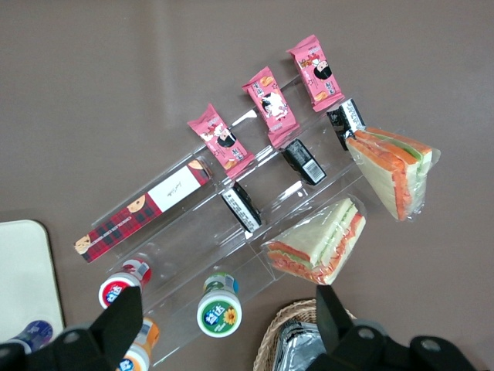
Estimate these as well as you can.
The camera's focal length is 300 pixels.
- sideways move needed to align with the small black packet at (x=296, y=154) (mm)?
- Right by 75 millimeters.
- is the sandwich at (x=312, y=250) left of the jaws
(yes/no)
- No.
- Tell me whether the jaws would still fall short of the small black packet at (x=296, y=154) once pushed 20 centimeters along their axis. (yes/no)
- Yes.
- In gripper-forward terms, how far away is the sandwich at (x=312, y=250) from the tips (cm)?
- About 18.4 centimeters.
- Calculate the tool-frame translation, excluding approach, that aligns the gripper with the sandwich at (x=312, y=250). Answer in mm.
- Right by 81 millimeters / down by 45 millimeters.
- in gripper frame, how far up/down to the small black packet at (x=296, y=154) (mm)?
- Up by 63 millimeters.
